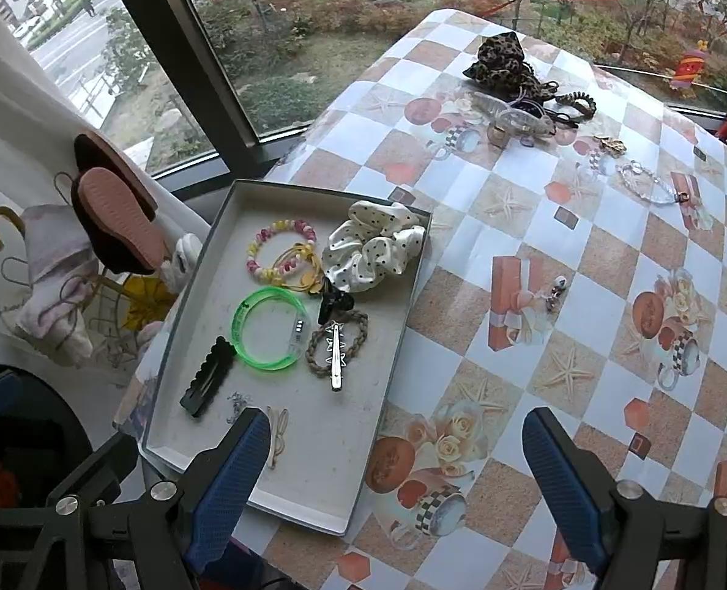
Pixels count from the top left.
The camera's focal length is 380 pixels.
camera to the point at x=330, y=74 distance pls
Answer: 110.4 centimetres
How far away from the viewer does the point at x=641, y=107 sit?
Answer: 40.2 centimetres
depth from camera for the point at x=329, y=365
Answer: 32.6 centimetres
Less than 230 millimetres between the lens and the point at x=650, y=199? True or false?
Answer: False
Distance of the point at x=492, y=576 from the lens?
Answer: 25.2 centimetres
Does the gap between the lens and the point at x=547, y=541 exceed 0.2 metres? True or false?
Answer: True
